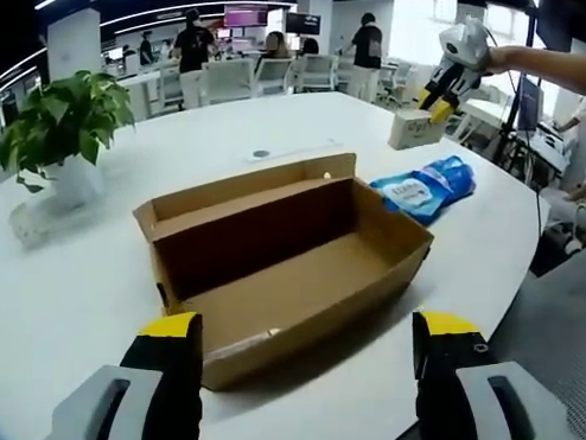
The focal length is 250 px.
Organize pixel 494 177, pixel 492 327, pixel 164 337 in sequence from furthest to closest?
1. pixel 494 177
2. pixel 492 327
3. pixel 164 337

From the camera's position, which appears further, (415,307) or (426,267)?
(426,267)

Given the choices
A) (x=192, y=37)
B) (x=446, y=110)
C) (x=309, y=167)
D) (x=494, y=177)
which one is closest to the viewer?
(x=446, y=110)

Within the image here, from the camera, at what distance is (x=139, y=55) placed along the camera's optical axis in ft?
11.965

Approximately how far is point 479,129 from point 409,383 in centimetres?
268.5

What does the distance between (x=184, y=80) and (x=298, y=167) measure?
253.6 centimetres

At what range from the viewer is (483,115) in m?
1.556

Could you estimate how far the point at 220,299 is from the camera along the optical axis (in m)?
0.294

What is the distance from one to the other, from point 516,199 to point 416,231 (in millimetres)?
501

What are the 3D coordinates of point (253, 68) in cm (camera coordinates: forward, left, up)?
(191.0, 37.2, 133.0)

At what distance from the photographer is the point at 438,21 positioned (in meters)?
3.252

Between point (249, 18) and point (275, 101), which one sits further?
point (249, 18)

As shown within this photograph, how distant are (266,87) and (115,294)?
2.589 metres

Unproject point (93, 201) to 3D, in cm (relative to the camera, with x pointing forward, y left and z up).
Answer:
(44.6, 46.8, 3.5)

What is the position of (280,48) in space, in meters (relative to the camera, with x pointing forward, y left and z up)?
(2.182, 0.160, 1.790)

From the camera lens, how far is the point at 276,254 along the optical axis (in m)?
0.353

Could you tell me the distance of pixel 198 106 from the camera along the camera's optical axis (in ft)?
7.457

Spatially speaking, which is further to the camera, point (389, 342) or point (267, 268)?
point (267, 268)

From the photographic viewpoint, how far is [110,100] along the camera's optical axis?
405mm

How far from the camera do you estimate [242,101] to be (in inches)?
40.59

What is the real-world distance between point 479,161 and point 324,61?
9.773ft

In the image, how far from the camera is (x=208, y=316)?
275mm

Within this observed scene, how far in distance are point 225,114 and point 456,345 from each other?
0.968 metres
